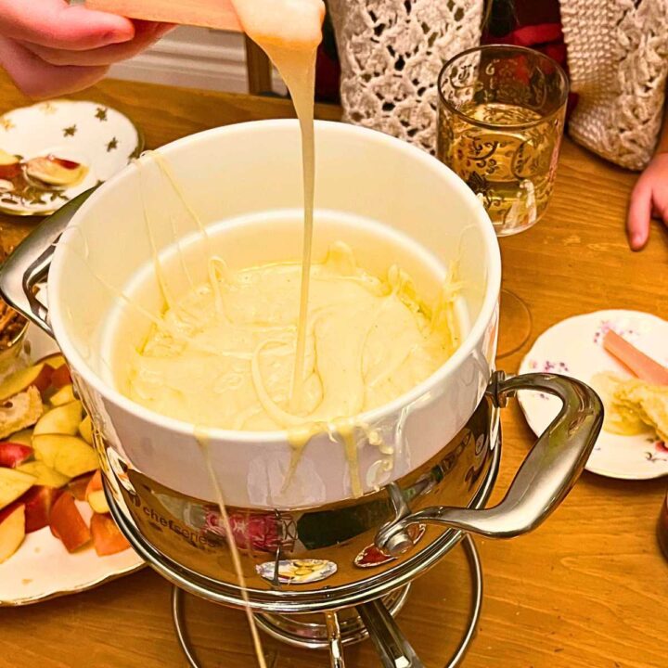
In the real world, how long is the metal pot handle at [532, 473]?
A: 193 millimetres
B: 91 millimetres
B
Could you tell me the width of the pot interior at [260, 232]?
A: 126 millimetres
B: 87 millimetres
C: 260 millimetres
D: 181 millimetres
D
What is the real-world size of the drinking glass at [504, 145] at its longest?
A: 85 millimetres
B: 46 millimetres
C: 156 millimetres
C
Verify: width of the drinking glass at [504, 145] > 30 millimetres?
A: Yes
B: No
A
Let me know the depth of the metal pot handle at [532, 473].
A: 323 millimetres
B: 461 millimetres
B
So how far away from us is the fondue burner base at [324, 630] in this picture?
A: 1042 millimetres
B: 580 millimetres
B
